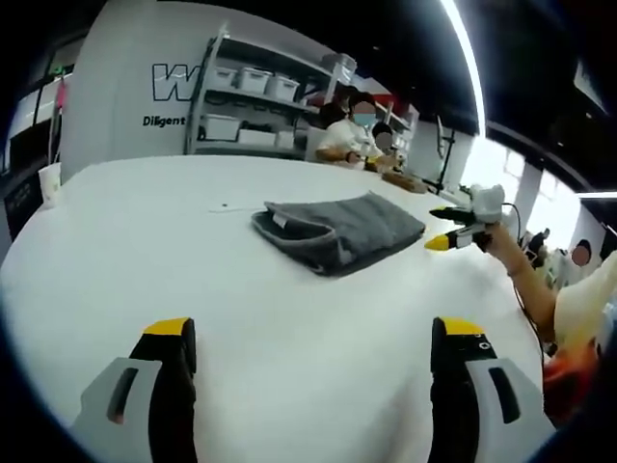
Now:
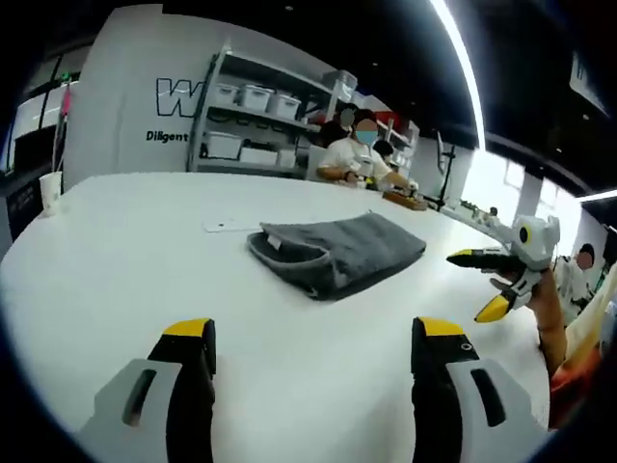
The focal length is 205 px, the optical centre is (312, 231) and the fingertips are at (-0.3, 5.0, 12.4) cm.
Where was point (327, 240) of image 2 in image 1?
[331, 219]
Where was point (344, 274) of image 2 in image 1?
[348, 251]
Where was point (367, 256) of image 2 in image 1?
[369, 234]
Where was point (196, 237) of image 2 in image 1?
[200, 218]
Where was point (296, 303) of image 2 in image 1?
[301, 279]
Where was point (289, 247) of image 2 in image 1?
[295, 225]
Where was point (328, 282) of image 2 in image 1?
[333, 258]
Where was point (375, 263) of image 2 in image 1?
[377, 242]
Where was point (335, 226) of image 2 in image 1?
[338, 205]
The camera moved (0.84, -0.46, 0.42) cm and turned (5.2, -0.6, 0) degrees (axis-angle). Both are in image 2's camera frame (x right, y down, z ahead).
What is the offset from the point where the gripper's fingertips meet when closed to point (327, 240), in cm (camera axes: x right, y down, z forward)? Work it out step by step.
Same point in image 1: (331, 219)
Lens distortion: small
With the camera's turn undone = (331, 219) rotated by (-5.2, 0.6, 0) degrees = (333, 238)
Parallax in x = 333 − 327 = 6 px, too small to triangulate
Estimated depth ≈ 29.4 cm
Right of the camera = (x − centre x) × depth / focal length = (327 − 312) × 29.4 / 205 = 2.2 cm
Down from the camera = (y − centre y) × depth / focal length = (240 − 231) × 29.4 / 205 = 1.3 cm
Offset = (right, down, depth) − fingertips = (2.2, 1.3, 29.4) − (-0.3, 5.0, 12.4) = (2.5, -3.7, 17.0) cm
If I closed now, would that point be between the fingertips? no
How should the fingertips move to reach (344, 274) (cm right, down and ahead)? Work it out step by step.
Same point in image 1: (348, 251)
Lens distortion: small
With the camera's turn undone = (348, 251) rotated by (-5.2, 0.6, 0) degrees = (351, 270)
Parallax in x = 351 − 344 = 7 px, too small to triangulate
Estimated depth ≈ 22.5 cm
Right of the camera = (x − centre x) × depth / focal length = (344 − 312) × 22.5 / 205 = 3.5 cm
Down from the camera = (y − centre y) × depth / focal length = (274 − 231) × 22.5 / 205 = 4.7 cm
Offset = (right, down, depth) − fingertips = (3.5, 4.7, 22.5) − (-0.3, 5.0, 12.4) = (3.8, -0.3, 10.1) cm
If I closed now, would that point be between the fingertips? no
